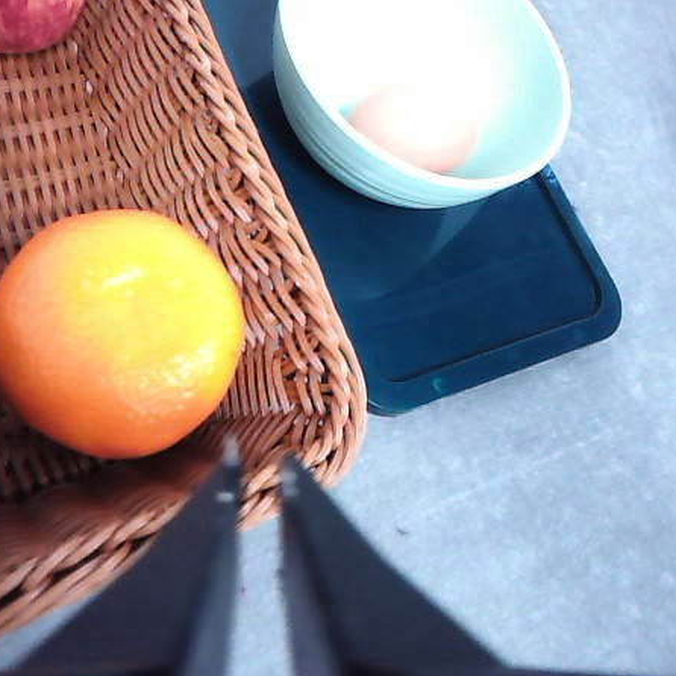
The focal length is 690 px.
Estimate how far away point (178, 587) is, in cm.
8.3
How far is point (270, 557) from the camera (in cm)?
25.1
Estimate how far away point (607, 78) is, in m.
0.424
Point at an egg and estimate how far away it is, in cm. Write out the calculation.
Location: (423, 123)
Edge pixels: (379, 90), (471, 151)
Apparent span = √((471 − 379)² + (151 − 90)²) = 110 px
Real span ≈ 5.7 cm
Depth = focal length × real span ÷ apparent span = 690 × 5.7 ÷ 110 = 35.8 cm
